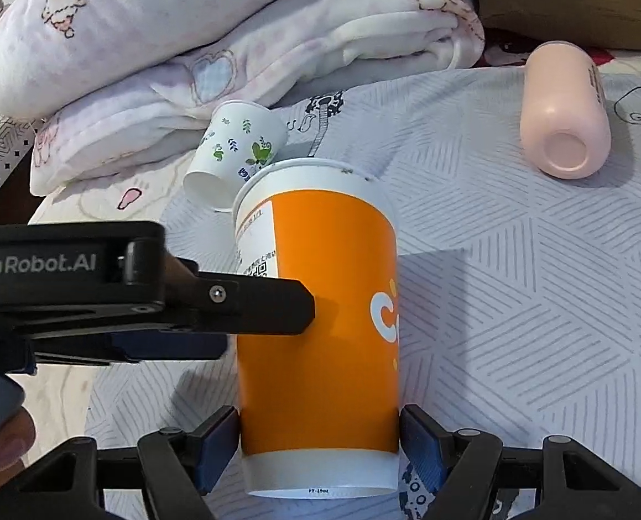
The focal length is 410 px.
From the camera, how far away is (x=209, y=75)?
416 millimetres

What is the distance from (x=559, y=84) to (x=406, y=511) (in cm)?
25.8

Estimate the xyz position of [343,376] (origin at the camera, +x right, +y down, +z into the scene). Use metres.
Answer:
(0.007, 0.036, 0.125)

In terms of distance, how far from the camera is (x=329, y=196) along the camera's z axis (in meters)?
0.159

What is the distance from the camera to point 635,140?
0.231m

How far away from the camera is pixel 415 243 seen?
243mm

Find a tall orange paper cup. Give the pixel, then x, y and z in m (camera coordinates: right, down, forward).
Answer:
(318, 336), at (-0.001, 0.024, 0.130)

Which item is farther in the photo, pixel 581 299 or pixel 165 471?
pixel 581 299

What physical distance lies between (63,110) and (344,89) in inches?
15.26

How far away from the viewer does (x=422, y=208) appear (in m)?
0.260

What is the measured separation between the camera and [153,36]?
37.8 cm

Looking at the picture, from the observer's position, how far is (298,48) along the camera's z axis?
36.3cm

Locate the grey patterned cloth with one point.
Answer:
(567, 292)

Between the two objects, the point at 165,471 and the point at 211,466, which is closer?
the point at 165,471

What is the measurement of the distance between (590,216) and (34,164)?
689 mm

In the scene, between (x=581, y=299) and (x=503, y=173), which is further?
(x=503, y=173)

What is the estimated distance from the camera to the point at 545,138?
21.5cm

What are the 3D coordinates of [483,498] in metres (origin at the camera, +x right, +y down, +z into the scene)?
(0.030, 0.042, 0.060)

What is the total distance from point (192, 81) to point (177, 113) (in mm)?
42
